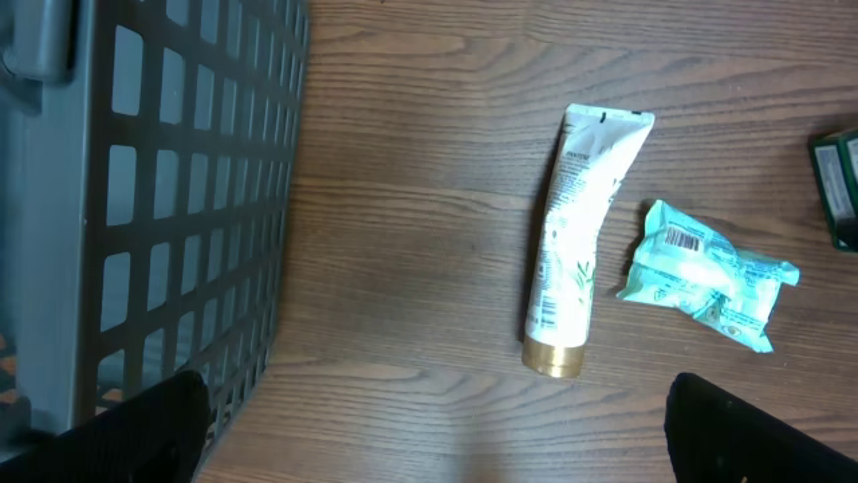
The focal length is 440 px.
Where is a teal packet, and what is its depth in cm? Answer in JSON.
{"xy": [701, 277], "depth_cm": 32.2}
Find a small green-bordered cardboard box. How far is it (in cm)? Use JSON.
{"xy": [833, 148], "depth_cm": 32.2}
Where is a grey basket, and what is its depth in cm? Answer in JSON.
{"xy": [148, 140], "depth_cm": 15.1}
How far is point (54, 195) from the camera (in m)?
0.12
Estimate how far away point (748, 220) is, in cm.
35.7
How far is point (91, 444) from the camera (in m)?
0.06
